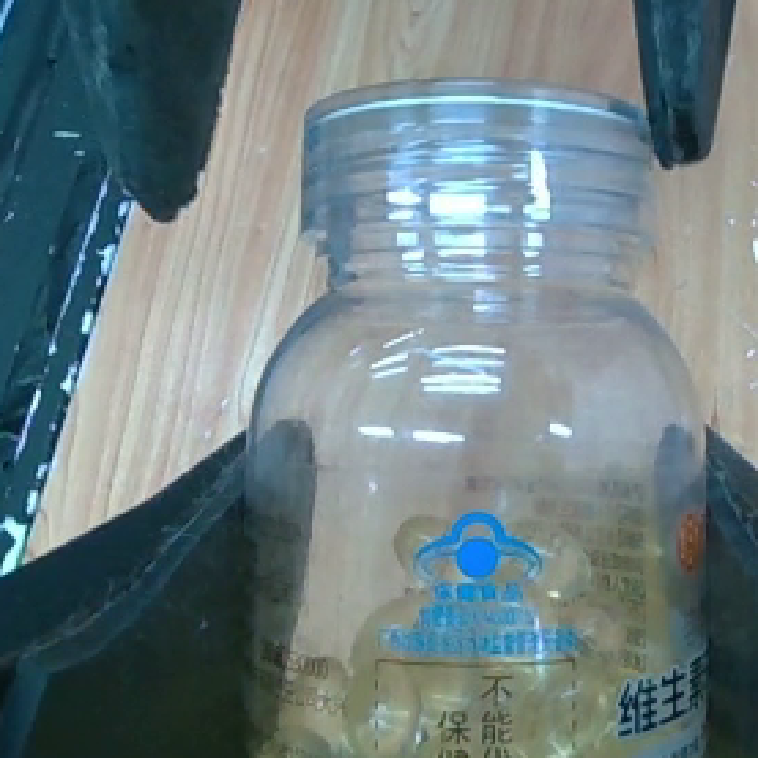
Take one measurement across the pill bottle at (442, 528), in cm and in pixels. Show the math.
Physical size ≈ 4.5 cm
Endpoints: (255, 528), (704, 528)
Size in the image = 704 - 255 = 449 px
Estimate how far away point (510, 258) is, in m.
0.102
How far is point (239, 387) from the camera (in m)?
0.331
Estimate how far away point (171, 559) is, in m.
0.096
